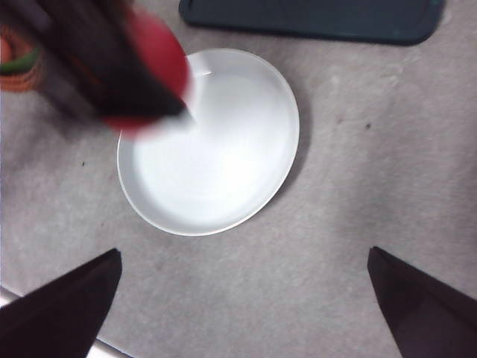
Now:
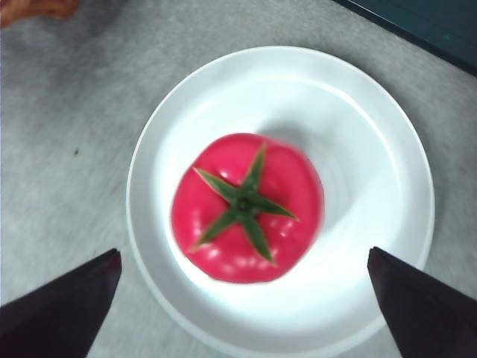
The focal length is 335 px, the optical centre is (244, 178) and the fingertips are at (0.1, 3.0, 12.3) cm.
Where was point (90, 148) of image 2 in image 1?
[92, 158]
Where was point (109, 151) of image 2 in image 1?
[104, 155]
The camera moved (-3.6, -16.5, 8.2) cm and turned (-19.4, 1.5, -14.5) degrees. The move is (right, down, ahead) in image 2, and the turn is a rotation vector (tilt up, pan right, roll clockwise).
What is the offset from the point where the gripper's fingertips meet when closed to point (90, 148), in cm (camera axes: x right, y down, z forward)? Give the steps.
Same point in image 1: (92, 158)
Lens distortion: small
With the camera's turn undone = (92, 158) rotated by (19.4, -1.5, 14.5) degrees = (91, -8)
Parallax in y = -8 - 148 = -156 px
Pixels from centre = -8 - 178 = -186 px
Depth = (focal length * move down - pixels from centre * move ahead) / parallax = (335 * (-16.5) - (-186) * 8.2) / (-156) = (-5527.5 - (-1525.2)) / (-156) = -4002.3 / (-156) = 25.7 cm
Right of the camera = (x - centre x) * depth / focal length = (90 - 244) * 25.7 / 335 = -11.8 cm
Down from the camera = (y - centre y) * depth / focal length = (148 - 178) * 25.7 / 335 = -2.3 cm
From the fingertips = (right, down, depth) - fingertips = (-11.8, -2.3, 25.7) - (0.1, 3.0, 12.3) = (-11.9, -5.3, 13.4) cm
Would closing now pinch that exact spot? no
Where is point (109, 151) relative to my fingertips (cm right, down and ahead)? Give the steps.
Same point in image 1: (104, 155)
Lens distortion: small
With the camera's turn undone = (104, 155) rotated by (19.4, -1.5, 14.5) degrees = (105, -8)
Parallax in y = -8 - 151 = -159 px
Pixels from centre = -8 - 178 = -186 px
Depth = (focal length * move down - pixels from centre * move ahead) / parallax = (335 * (-16.5) - (-186) * 8.2) / (-159) = (-5527.5 - (-1525.2)) / (-159) = -4002.3 / (-159) = 25.2 cm
Right of the camera = (x - centre x) * depth / focal length = (109 - 244) * 25.2 / 335 = -10.2 cm
Down from the camera = (y - centre y) * depth / focal length = (151 - 178) * 25.2 / 335 = -2.0 cm
From the fingertips = (right, down, depth) - fingertips = (-10.2, -2.0, 25.2) - (0.1, 3.0, 12.3) = (-10.3, -5.0, 12.9) cm
Would closing now pinch that exact spot? no
